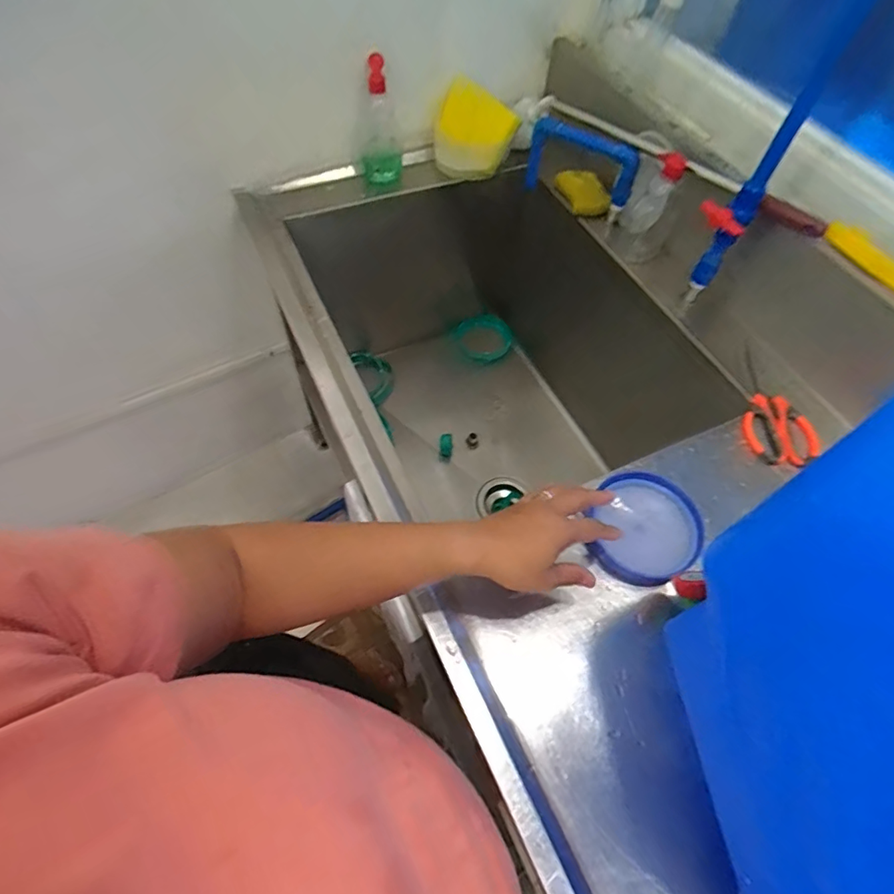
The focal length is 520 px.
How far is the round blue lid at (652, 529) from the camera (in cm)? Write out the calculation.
Edge pixels: (587, 545), (703, 545)
Real size: about 12.6 cm
Apparent size = 703 - 587 = 116 px
Depth = focal length * real size / apparent size = 520 * 12.6 / 116 = 56.5 cm
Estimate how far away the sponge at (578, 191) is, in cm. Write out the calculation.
Edge pixels: (556, 190), (607, 190)
Real size: about 8.7 cm
Apparent size = 607 - 556 = 51 px
Depth = focal length * real size / apparent size = 520 * 8.7 / 51 = 88.7 cm
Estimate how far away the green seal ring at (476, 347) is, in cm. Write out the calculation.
Edge pixels: (469, 317), (499, 360)
Real size: about 12.6 cm
Apparent size = sqrt((499 - 469)^2 + (360 - 317)^2) = 52 px
Depth = focal length * real size / apparent size = 520 * 12.6 / 52 = 126.0 cm
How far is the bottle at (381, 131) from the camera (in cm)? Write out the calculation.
Edge pixels: (376, 51), (376, 193)
Real size: about 23.1 cm
Apparent size = 193 - 51 = 142 px
Depth = focal length * real size / apparent size = 520 * 23.1 / 142 = 84.6 cm
